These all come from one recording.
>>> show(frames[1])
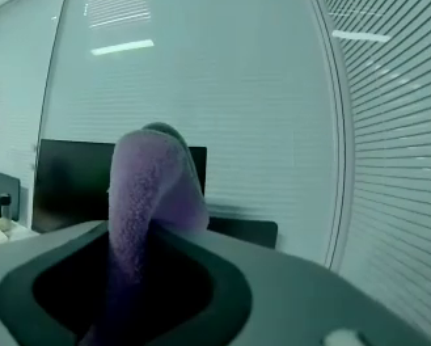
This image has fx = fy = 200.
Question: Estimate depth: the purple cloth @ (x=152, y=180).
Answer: 99 millimetres

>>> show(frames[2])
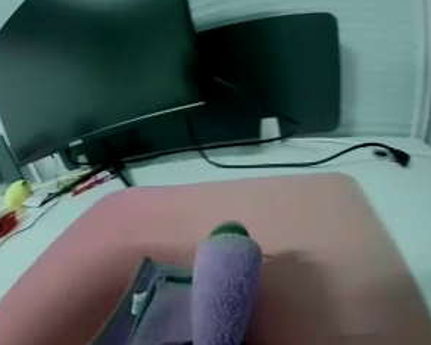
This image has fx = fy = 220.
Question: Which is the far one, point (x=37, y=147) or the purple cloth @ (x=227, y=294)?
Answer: point (x=37, y=147)

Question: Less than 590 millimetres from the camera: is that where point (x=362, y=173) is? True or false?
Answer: true

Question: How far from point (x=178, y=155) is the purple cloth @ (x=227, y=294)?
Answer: 525 millimetres

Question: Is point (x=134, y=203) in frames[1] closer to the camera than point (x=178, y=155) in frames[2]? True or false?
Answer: true

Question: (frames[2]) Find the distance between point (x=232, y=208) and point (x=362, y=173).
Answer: 221 millimetres

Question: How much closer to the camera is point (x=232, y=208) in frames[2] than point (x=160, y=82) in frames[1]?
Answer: 437 millimetres

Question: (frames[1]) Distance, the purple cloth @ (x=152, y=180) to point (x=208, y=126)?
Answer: 669 millimetres

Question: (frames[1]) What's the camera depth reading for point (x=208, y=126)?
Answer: 745 millimetres

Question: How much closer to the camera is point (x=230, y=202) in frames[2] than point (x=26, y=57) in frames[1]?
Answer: 376 millimetres

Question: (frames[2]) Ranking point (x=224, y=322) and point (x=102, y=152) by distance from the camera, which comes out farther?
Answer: point (x=102, y=152)

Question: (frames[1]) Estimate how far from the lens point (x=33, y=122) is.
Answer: 716 millimetres

